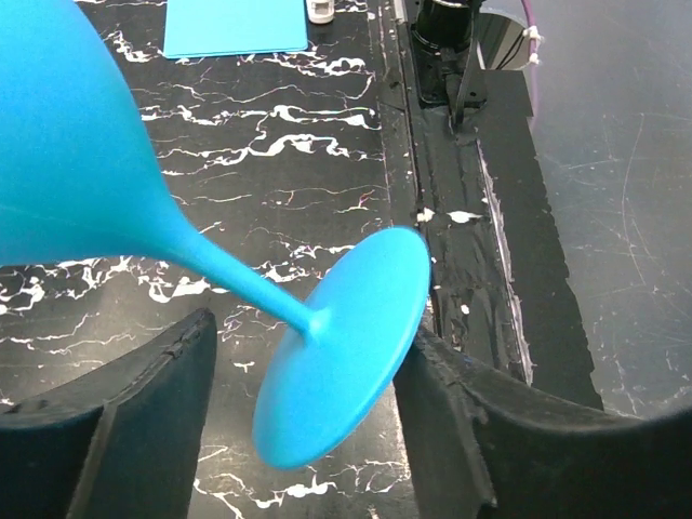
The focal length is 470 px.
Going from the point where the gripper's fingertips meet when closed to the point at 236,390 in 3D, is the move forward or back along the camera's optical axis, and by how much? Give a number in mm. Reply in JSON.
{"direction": "forward", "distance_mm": 211}

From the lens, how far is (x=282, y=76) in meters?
0.502

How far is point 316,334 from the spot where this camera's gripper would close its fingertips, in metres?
0.021

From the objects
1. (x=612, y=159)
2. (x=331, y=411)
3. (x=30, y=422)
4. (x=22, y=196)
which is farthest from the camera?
(x=612, y=159)

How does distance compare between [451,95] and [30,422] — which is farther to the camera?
[451,95]

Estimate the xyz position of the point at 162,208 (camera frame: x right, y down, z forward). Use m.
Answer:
(-0.043, -0.012, 0.106)

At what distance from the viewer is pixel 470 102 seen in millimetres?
493

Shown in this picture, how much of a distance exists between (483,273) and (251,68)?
325mm

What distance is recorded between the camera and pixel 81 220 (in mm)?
92

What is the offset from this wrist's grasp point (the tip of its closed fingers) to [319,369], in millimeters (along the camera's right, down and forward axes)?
(8, 8, -31)

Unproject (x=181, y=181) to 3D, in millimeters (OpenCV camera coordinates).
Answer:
(-159, -75, 439)

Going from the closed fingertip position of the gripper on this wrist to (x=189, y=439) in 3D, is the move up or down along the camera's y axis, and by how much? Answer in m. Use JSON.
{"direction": "down", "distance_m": 0.029}

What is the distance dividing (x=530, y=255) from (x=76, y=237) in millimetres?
397

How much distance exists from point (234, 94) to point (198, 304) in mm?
235

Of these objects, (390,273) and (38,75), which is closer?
(38,75)

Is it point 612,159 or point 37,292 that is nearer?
point 37,292

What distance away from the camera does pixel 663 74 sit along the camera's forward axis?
53.3cm

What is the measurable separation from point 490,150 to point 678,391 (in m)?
0.258

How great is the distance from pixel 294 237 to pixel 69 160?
1.105 ft

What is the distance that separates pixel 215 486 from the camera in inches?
13.00

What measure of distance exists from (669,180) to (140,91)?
541 millimetres

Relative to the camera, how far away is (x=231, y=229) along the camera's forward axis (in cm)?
42.0

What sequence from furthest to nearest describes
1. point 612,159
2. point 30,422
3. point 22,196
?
point 612,159
point 22,196
point 30,422

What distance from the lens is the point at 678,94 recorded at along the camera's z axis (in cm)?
52.1

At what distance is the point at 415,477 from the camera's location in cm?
12.1

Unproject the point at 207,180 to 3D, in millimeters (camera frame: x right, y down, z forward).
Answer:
(-134, -76, 441)

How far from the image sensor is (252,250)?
41.3 centimetres
